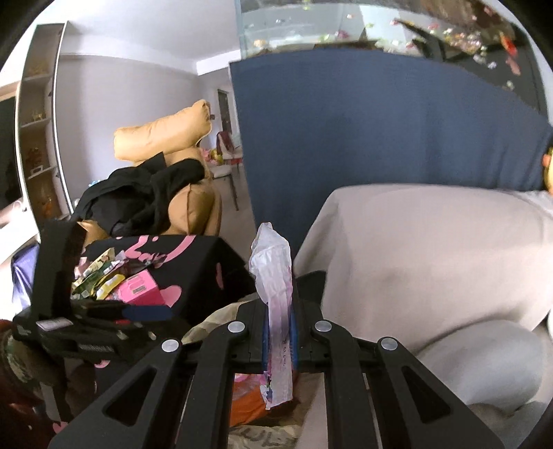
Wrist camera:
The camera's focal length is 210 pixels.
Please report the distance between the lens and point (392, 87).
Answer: 278 millimeters
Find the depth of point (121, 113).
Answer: 1972 millimeters
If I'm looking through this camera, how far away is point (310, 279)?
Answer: 486 millimeters
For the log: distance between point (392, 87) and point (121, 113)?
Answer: 3155 millimeters
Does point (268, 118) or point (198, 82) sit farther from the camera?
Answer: point (198, 82)
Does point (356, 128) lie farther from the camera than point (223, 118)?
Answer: no
